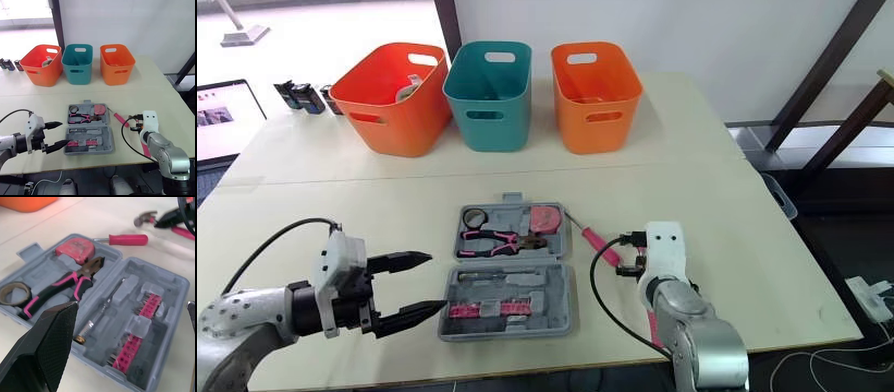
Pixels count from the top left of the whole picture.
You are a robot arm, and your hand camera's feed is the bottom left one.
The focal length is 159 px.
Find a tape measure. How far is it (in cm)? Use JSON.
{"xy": [75, 249], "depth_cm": 28.4}
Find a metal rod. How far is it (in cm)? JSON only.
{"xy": [104, 309], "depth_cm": 22.5}
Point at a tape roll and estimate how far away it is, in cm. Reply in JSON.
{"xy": [13, 293], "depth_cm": 21.9}
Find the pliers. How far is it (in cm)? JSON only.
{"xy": [69, 284], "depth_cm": 24.3}
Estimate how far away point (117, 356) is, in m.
0.18
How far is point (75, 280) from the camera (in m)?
0.25
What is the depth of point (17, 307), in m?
0.20
